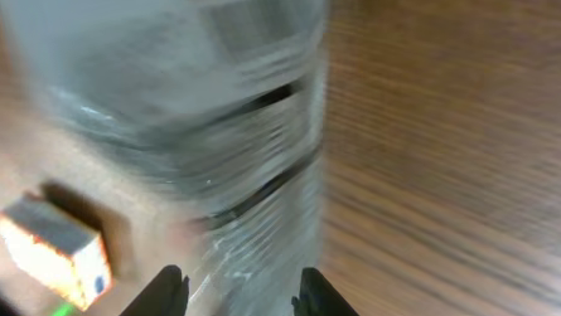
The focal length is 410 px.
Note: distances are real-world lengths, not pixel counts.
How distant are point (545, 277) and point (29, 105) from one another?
0.234 metres

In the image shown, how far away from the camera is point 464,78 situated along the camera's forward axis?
4.41 inches

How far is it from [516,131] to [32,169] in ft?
0.812

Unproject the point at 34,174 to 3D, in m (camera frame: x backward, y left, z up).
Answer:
(-0.238, 0.151, -0.010)

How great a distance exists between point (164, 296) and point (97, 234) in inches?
6.98

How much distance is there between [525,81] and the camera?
0.107m

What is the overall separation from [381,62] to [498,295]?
3.33 inches

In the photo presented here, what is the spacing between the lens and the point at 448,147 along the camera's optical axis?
0.404ft

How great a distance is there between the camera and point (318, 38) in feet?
0.395

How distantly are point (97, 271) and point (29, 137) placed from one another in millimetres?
90

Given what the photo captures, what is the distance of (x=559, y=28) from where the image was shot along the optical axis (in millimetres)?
99

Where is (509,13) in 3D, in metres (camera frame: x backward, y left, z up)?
(-0.101, -0.054, 0.035)

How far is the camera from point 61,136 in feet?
0.676

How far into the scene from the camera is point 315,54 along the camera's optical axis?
4.87 inches

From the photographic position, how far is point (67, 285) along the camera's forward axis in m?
0.236

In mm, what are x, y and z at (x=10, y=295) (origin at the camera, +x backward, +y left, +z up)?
(-363, 252, -129)

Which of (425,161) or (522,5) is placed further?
(425,161)

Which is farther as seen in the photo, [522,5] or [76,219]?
[76,219]

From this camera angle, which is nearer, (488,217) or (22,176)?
(488,217)

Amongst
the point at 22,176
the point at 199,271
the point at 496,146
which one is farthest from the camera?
the point at 22,176

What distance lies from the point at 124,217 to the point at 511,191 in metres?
0.177

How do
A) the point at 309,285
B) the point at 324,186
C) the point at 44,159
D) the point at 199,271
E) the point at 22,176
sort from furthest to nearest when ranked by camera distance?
1. the point at 22,176
2. the point at 44,159
3. the point at 199,271
4. the point at 324,186
5. the point at 309,285

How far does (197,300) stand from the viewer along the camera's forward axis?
0.204m
